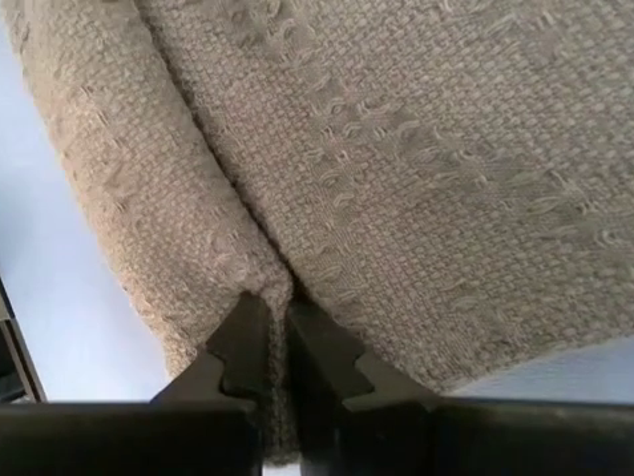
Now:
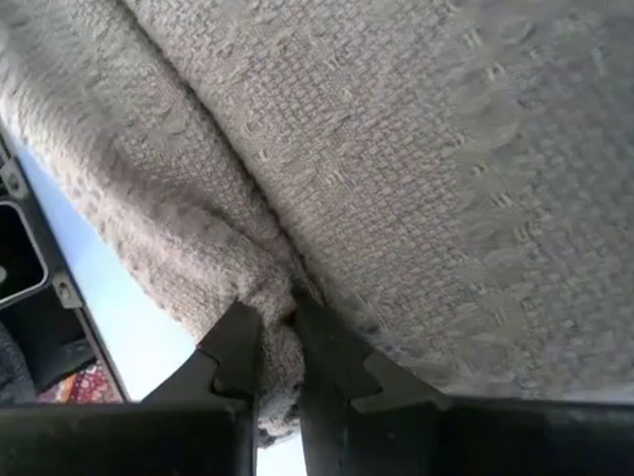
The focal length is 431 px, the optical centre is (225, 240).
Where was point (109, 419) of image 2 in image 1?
on the gripper
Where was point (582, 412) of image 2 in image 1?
on the gripper
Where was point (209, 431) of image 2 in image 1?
on the gripper
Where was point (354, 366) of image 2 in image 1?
on the gripper
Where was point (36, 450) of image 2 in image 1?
on the gripper
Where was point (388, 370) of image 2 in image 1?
on the gripper
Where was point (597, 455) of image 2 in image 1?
on the gripper
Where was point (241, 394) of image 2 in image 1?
on the gripper
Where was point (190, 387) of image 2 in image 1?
on the gripper
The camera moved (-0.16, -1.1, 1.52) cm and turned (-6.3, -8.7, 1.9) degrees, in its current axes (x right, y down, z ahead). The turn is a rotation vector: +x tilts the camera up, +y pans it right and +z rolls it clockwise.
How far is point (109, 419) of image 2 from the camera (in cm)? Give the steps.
Match in image 1: it moves with the camera, so can't triangulate
Depth ≈ 3.4 cm
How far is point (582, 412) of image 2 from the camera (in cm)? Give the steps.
Match in image 1: it moves with the camera, so can't triangulate
Depth ≈ 3.4 cm
